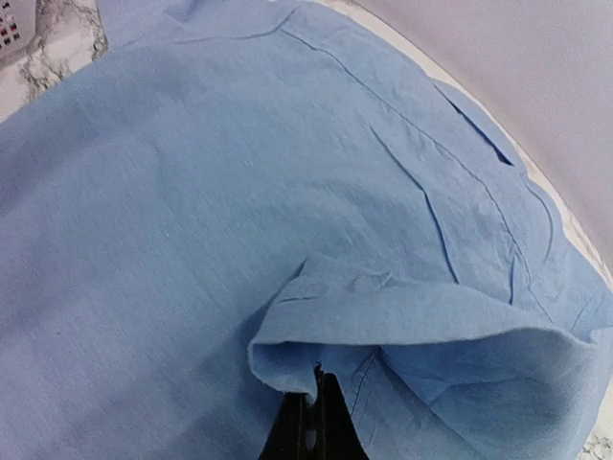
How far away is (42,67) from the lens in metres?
0.211

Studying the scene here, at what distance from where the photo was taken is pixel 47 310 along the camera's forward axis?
14.1 centimetres

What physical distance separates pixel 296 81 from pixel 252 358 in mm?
202

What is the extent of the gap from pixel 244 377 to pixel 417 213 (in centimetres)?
14.4

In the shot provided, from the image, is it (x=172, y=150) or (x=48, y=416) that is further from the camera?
(x=172, y=150)

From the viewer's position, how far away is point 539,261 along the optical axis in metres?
0.212

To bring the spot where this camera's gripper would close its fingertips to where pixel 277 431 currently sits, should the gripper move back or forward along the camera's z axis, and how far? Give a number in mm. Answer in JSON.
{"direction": "back", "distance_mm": 27}

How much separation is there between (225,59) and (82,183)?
0.490 feet

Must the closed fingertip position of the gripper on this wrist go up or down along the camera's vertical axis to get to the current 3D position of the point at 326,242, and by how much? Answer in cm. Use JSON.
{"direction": "up", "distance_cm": 4.3}

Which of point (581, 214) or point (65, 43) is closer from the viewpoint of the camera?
point (65, 43)

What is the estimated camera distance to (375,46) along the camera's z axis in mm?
269

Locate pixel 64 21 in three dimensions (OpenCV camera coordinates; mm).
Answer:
(-250, -220, 242)

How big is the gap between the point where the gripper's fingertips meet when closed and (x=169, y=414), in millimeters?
90

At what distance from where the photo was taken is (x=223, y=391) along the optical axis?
0.150m

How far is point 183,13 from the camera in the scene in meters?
0.273

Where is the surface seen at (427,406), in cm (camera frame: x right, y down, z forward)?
(7.2, 10.0, 15.6)

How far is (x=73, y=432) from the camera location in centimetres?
11.9

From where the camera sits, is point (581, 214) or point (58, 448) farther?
point (581, 214)

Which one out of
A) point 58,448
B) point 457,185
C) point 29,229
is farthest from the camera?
point 457,185

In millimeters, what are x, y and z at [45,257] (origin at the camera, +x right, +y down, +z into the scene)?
(-147, 17, 153)

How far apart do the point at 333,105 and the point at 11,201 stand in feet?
0.786

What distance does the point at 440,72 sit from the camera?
1.123ft

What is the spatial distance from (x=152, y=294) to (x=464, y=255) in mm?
195

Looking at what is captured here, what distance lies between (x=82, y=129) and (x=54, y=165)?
1.33 inches

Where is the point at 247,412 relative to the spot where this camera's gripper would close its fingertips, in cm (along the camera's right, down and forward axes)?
(-2.7, 4.1, 5.4)

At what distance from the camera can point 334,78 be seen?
0.249 m

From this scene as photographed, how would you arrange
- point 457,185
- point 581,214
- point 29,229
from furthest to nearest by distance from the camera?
1. point 581,214
2. point 457,185
3. point 29,229
